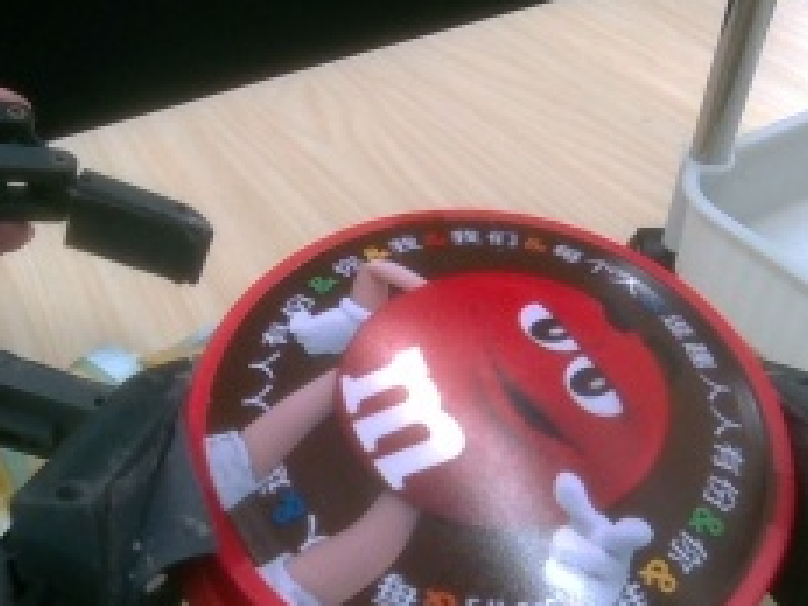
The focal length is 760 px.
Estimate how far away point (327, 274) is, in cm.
9.2
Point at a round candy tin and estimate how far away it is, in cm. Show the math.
Pixel: (494, 457)
Edge pixels: (208, 488), (788, 488)
Span in the image = 788 − 208 = 580 px
Physical span ≈ 5.8 cm
Distance = focal length × physical span ÷ span in the image = 760 × 5.8 ÷ 580 = 7.6 cm
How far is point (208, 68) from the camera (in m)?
0.837
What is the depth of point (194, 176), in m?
0.375
